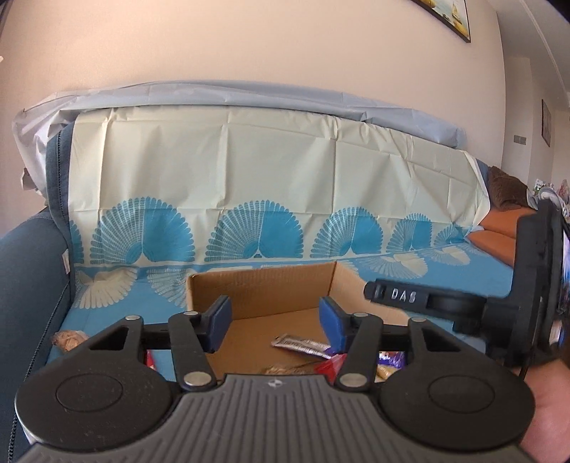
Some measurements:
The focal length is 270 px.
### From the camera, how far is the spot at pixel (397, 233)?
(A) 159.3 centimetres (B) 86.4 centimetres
(B) 86.4 centimetres

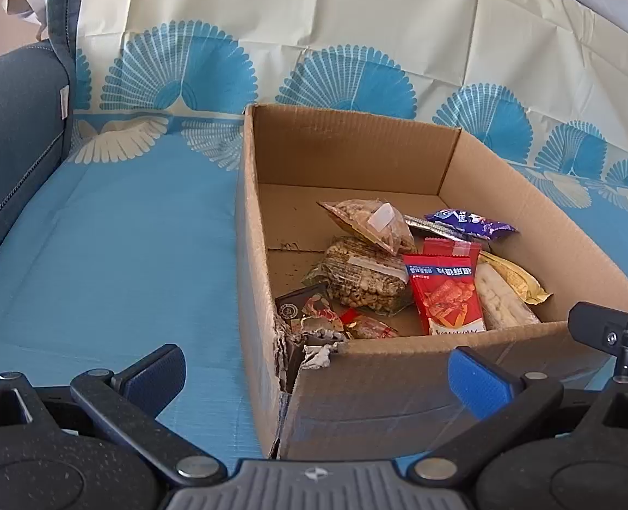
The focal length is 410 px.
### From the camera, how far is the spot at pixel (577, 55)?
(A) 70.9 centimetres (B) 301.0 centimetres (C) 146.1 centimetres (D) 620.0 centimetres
(A) 70.9 centimetres

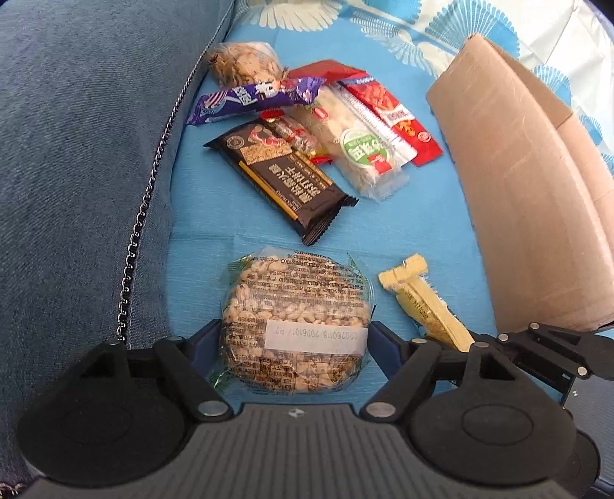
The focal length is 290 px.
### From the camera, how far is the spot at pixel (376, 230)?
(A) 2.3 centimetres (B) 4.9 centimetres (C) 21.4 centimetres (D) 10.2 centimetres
(C) 21.4 centimetres

